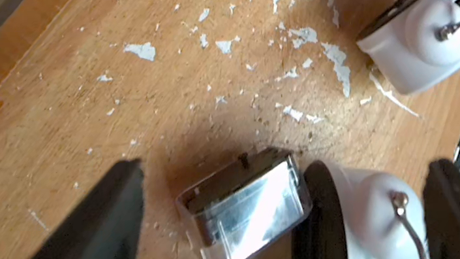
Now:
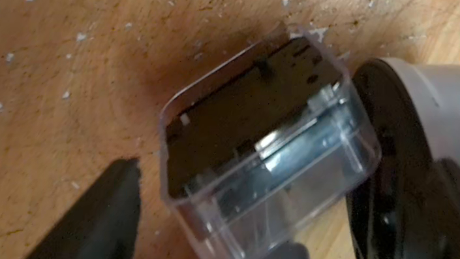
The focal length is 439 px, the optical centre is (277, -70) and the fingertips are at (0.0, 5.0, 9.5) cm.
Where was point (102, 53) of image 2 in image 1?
[143, 155]
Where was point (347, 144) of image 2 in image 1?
[294, 194]
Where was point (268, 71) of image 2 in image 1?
[246, 162]
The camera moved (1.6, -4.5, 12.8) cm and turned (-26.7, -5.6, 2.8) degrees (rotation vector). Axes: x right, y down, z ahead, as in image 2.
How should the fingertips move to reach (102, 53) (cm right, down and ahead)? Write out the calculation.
Match in image 1: (143, 155)
Lens distortion: small, but non-square pixels can throw off triangulation
Depth ≈ 15.7 cm
Right of the camera ≈ -6.3 cm
Down from the camera ≈ 4.1 cm
From the fingertips = (right, down, depth) − fingertips = (-6.3, 4.1, 15.7) − (0.0, 5.0, 9.5) = (-6.3, -0.9, 6.2) cm
Between the fingers? no
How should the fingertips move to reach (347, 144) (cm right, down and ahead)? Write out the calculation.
Match in image 1: (294, 194)
Lens distortion: small
Corrected for the turn = (294, 194) rotated by (26.7, 5.6, -2.8) degrees = (339, -38)
Parallax in y = -38 − 144 = -182 px
Pixels from centre = -38 − (-70) = 32 px
Depth = (focal length × move down − pixels from centre × move ahead) / parallax = (439 × (-4.5) − 32 × 12.8) / (-182) = (-1975.5 − 409.6) / (-182) = -2385.1 / (-182) = 13.1 cm
Right of the camera ≈ 2.1 cm
Down from the camera ≈ 6.0 cm
From the fingertips = (right, down, depth) − fingertips = (2.1, 6.0, 13.1) − (0.0, 5.0, 9.5) = (2.1, 1.0, 3.6) cm
Between the fingers? no
